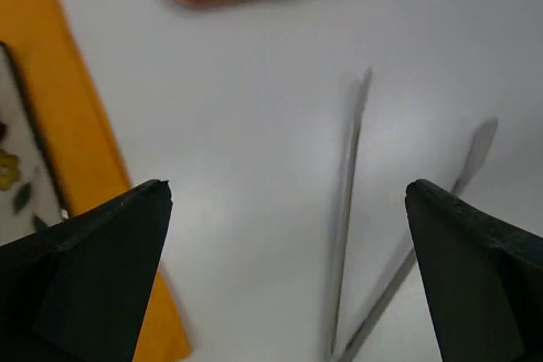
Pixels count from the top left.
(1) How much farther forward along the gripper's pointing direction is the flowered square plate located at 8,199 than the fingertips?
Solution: 9.9 cm
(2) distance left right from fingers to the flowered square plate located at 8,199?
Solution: 23.1 cm to the left
